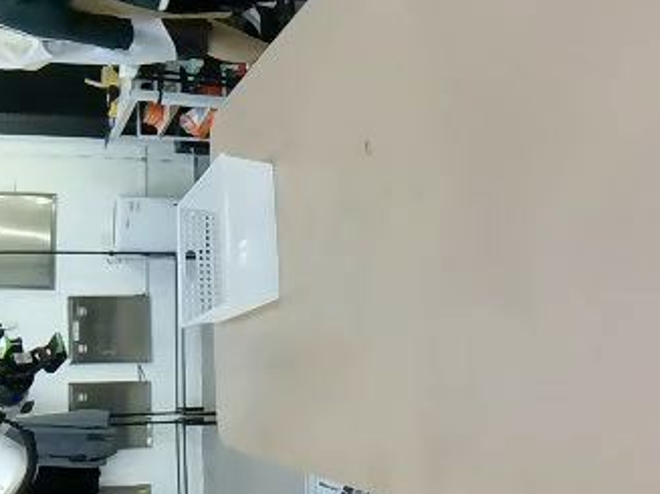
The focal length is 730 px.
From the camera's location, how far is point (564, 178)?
491mm

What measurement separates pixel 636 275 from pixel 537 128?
5.54 inches

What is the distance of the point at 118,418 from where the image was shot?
4006 mm

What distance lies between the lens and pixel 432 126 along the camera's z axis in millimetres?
647

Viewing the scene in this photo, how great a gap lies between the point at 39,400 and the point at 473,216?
3796 mm

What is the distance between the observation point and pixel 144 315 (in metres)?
4.179

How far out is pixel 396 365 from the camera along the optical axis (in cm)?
68.7

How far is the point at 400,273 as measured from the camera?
69.0 cm

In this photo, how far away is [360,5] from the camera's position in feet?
2.545

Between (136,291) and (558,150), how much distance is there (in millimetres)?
3913

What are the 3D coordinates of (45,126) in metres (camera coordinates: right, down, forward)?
(-1.674, -0.753, 4.115)

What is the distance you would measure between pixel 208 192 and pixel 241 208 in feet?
0.547

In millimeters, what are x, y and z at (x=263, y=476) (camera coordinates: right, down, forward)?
(-299, 1060, 3260)

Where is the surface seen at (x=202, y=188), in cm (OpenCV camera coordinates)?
(-19.6, -9.3, 113.0)

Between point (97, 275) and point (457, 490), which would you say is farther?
point (97, 275)

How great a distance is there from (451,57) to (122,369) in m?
3.789

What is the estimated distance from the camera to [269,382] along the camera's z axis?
39.49 inches

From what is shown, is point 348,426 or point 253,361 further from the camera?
point 253,361

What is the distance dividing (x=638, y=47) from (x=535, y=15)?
4.23 inches

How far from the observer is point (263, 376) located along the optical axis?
1.027 m

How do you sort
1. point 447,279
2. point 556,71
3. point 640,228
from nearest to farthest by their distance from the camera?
point 640,228
point 556,71
point 447,279

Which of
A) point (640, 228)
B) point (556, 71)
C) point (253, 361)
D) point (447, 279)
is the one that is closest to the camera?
point (640, 228)

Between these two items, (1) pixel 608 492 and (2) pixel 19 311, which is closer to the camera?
(1) pixel 608 492
